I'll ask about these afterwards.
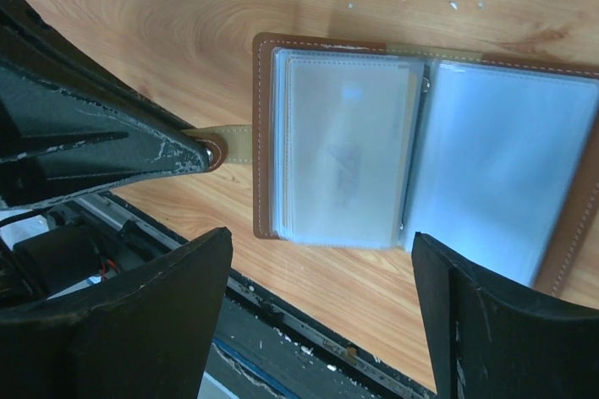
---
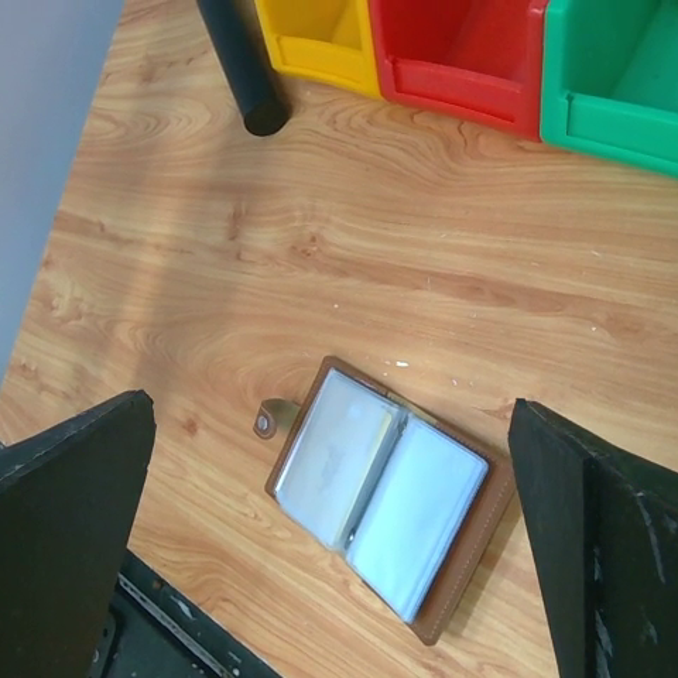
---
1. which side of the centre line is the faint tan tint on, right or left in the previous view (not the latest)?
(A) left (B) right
(A) left
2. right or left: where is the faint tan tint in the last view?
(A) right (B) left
(A) right
